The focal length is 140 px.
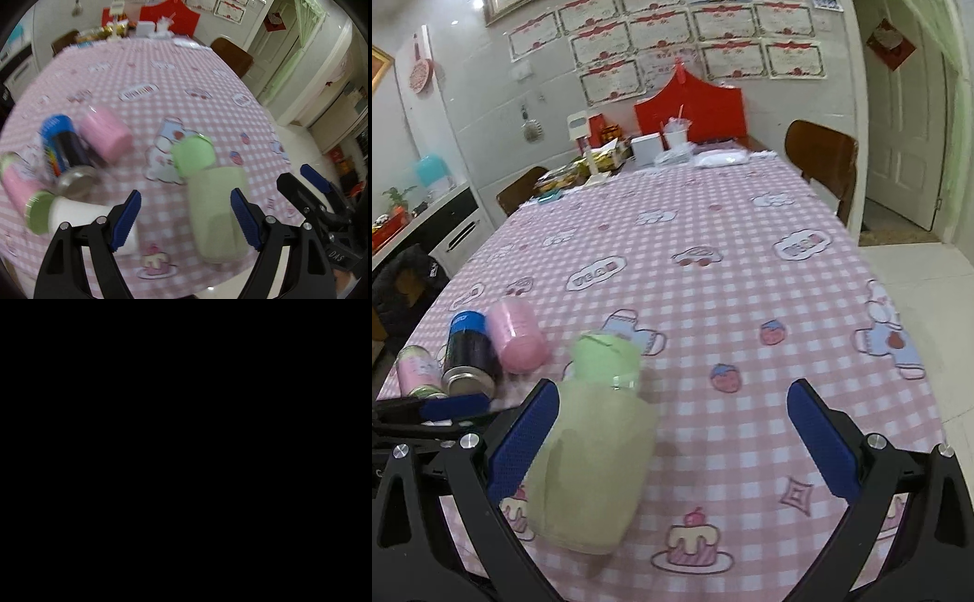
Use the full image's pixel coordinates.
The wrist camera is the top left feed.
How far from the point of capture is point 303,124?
2.257m

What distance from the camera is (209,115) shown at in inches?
12.09

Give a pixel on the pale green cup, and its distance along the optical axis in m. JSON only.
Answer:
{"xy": [217, 214], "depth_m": 0.132}

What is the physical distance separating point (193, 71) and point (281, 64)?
1.970 meters

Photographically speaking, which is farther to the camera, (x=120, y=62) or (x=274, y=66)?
(x=274, y=66)

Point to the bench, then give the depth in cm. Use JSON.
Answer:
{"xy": [160, 76], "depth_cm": 35.0}

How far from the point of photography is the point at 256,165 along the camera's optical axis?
0.269 metres

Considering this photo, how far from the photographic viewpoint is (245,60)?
60.7 cm

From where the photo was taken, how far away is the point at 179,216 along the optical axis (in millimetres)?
184

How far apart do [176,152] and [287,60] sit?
2254 mm

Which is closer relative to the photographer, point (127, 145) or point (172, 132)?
point (127, 145)

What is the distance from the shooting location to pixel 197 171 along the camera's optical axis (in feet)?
0.585

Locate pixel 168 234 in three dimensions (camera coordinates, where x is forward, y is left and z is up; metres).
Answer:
(0.166, 0.022, -0.107)

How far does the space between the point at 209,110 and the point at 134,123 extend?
0.564 ft

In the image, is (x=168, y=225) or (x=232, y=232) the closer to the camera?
(x=232, y=232)

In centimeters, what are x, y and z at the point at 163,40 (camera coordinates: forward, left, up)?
(55.7, 11.0, 59.0)

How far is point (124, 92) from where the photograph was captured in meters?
0.281

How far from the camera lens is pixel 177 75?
37.1 cm

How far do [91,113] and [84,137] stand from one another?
3.6cm
